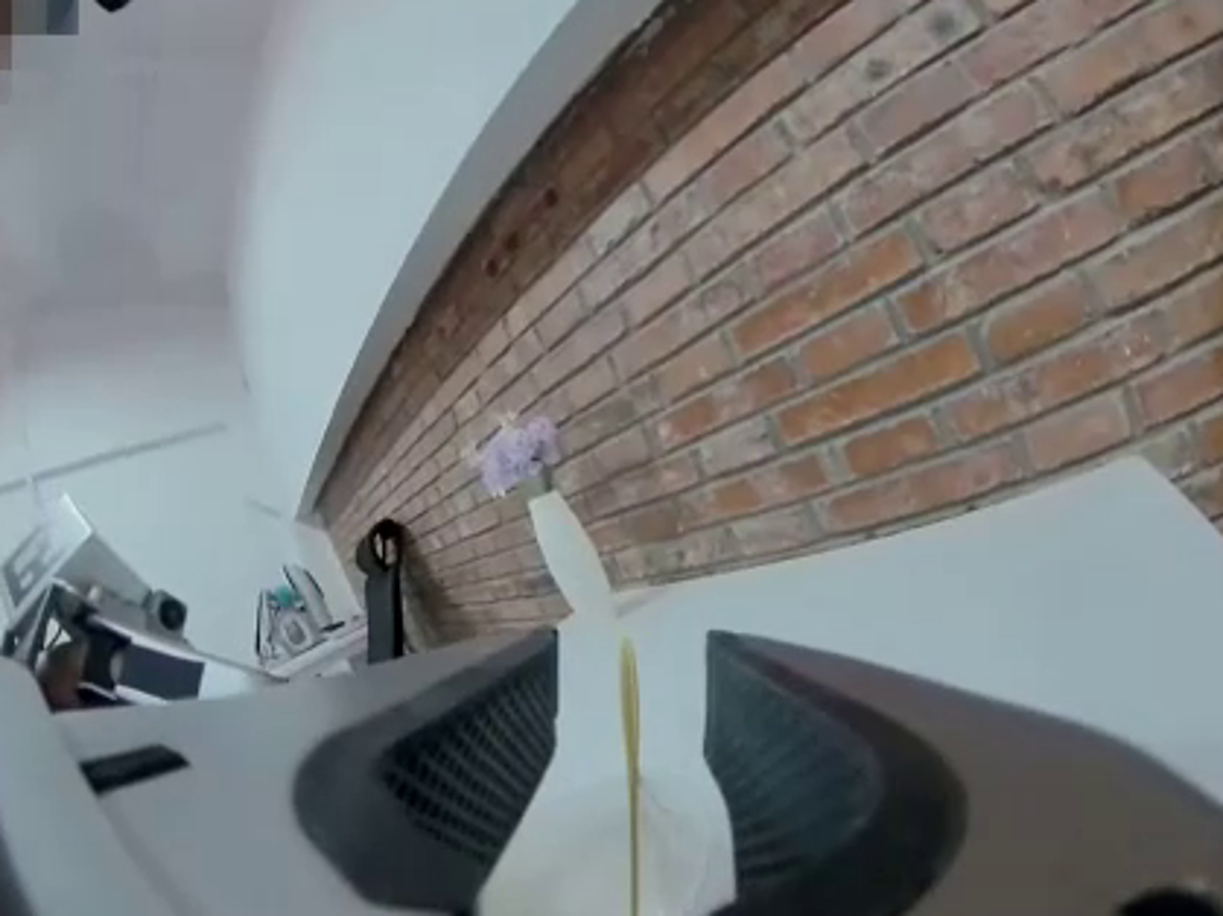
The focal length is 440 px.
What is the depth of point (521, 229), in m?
0.716
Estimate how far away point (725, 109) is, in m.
0.457
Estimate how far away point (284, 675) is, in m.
1.416
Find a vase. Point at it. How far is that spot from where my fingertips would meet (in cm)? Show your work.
Where the fingertips would meet: pixel (591, 629), depth ≈ 10.7 cm
Vase: pixel (567, 546), depth ≈ 64.3 cm
Ahead = object depth - fingertip depth = 64.3 - 10.7 = 53.6 cm
Right of the fingertips ≈ -7.0 cm
Down from the fingertips ≈ 13.3 cm
Total distance = √(ahead² + right² + down²) = √(53.6² + (-7.0)² + 13.3²) = 55.7 cm
